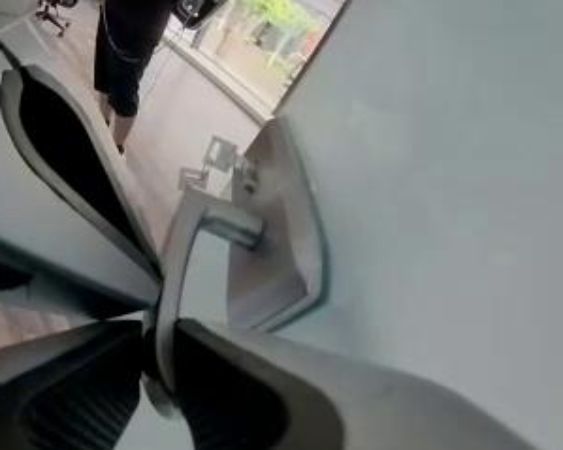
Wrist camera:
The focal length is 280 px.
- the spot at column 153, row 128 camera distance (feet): 6
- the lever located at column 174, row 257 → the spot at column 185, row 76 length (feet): 11
